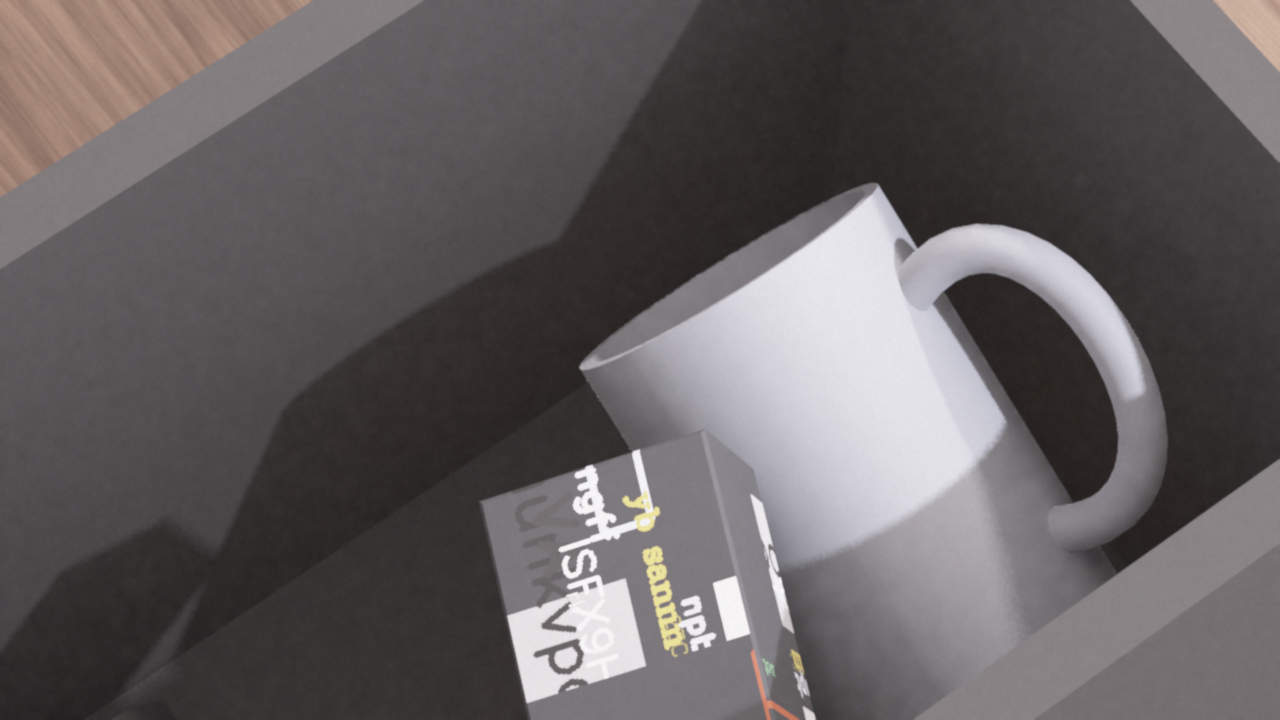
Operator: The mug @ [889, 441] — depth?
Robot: about 87.1 cm
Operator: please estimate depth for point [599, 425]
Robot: about 104.6 cm
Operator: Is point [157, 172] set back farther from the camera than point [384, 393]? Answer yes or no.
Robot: no
